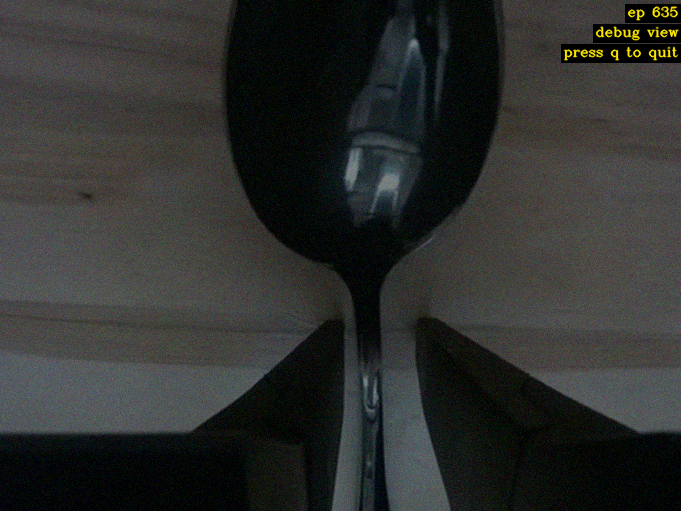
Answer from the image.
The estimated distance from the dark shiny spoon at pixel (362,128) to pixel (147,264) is 0.055 m.
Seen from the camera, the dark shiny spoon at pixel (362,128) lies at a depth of 0.086 m.
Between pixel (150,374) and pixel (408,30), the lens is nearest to pixel (408,30).
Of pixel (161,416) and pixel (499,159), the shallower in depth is pixel (499,159).
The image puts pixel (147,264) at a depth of 0.100 m.
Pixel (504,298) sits 0.110 m from the camera.
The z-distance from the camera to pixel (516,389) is 0.070 m.
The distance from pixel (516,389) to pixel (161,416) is 0.094 m.
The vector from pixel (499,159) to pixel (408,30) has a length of 0.031 m.
